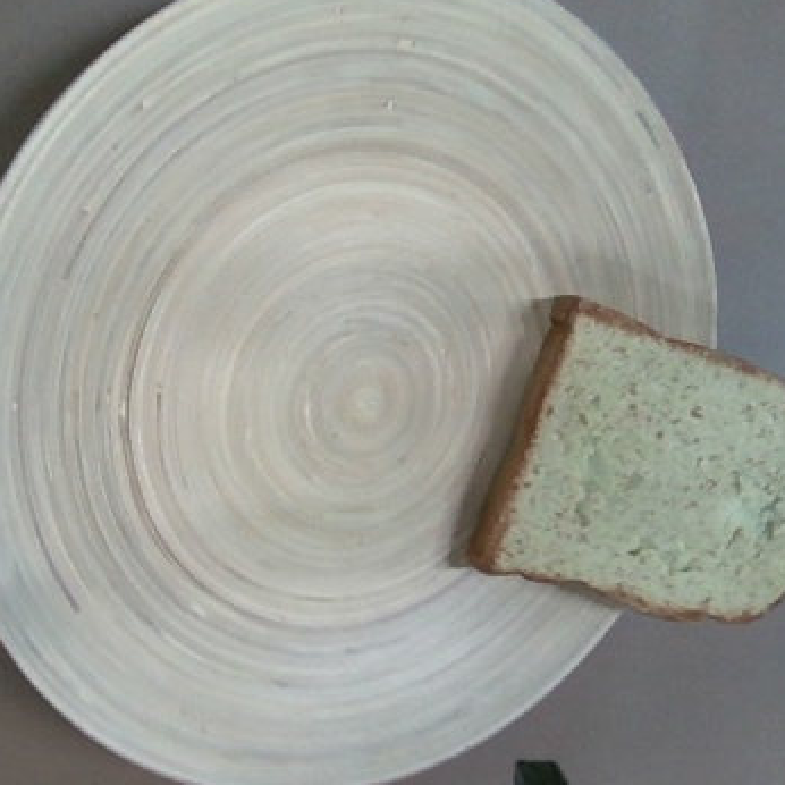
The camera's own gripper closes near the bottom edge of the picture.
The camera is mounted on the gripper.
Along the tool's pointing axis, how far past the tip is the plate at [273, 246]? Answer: 15.6 centimeters.
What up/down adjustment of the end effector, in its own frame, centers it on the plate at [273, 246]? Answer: 12.1 centimeters up.
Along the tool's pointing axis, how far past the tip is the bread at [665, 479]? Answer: 19.9 centimeters.
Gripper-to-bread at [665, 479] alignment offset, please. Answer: 15.4 centimeters to the right, then 3.3 centimeters up.
